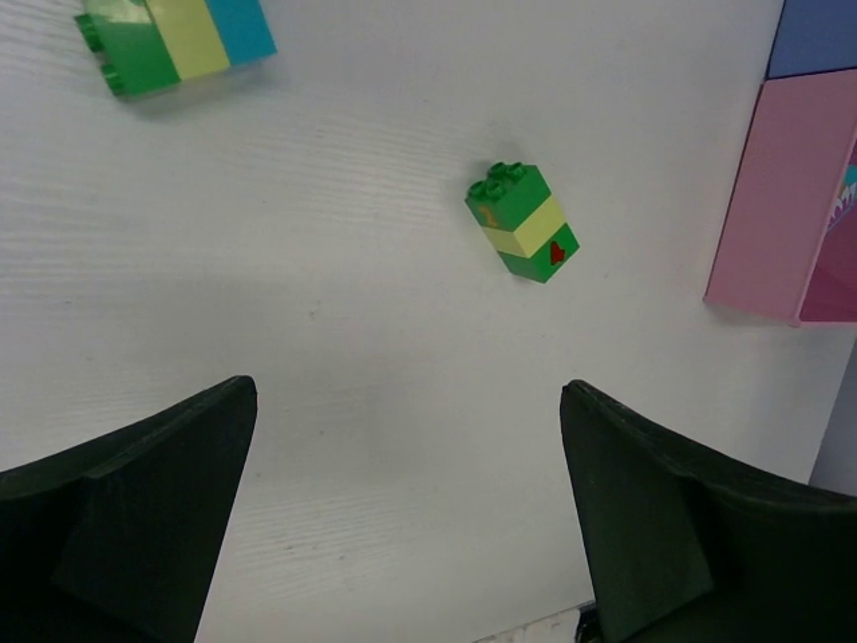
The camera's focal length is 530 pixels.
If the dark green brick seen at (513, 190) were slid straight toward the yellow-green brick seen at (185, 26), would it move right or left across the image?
left
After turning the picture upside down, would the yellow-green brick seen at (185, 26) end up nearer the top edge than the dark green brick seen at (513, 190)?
no
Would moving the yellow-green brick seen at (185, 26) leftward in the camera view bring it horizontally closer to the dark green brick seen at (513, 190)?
no
